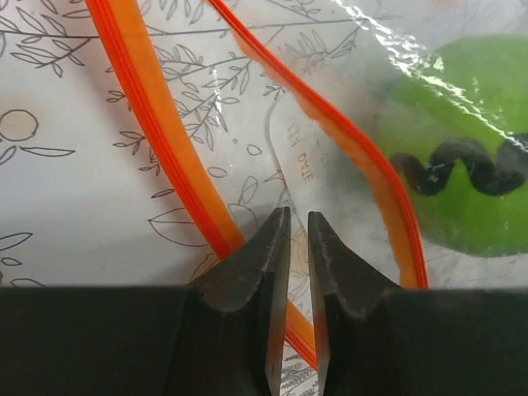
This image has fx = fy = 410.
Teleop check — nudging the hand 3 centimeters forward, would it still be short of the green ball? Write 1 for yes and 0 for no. 0
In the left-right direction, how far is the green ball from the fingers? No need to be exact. 7 centimeters right.
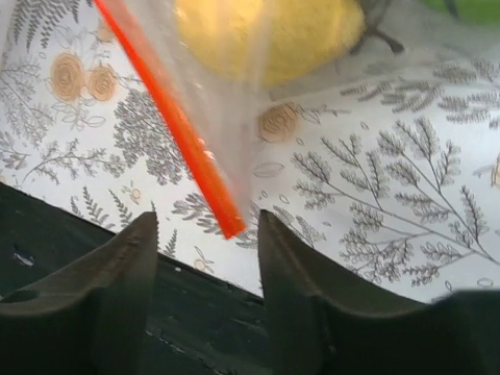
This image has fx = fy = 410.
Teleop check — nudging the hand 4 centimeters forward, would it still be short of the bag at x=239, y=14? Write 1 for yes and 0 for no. 1
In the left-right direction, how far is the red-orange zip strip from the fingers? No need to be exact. 3 centimeters left.
